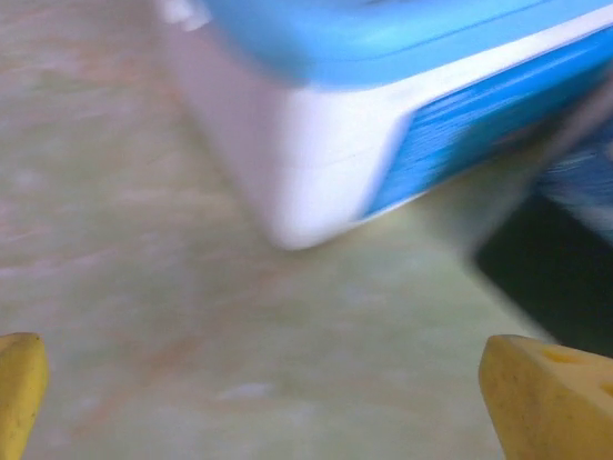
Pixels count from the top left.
1. You're looking through the wrist camera. How would you move to aim straight at the blue lid located at <369, 60>?
right by 2.7cm / up by 4.7cm
2. How far off is the blue lid located at <369, 60> from whoever took this picture?
11.4cm
